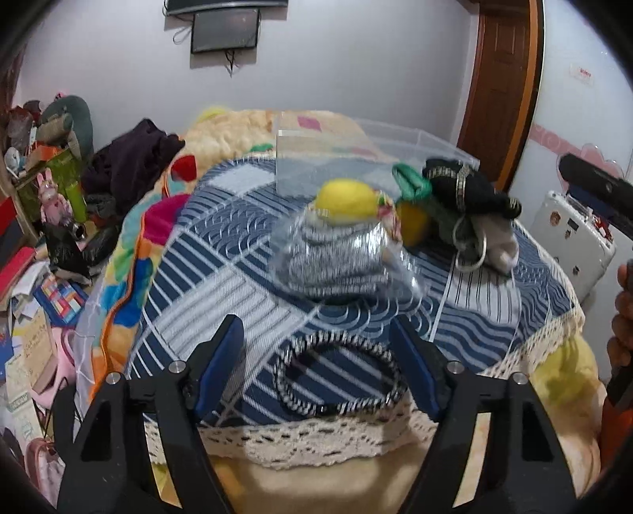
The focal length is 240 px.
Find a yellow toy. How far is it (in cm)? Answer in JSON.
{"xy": [346, 202], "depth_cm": 17.1}
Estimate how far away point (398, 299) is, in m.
0.161
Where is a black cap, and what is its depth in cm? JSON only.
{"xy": [463, 186], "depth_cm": 15.6}
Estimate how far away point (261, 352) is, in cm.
12.5
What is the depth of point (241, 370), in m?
0.117
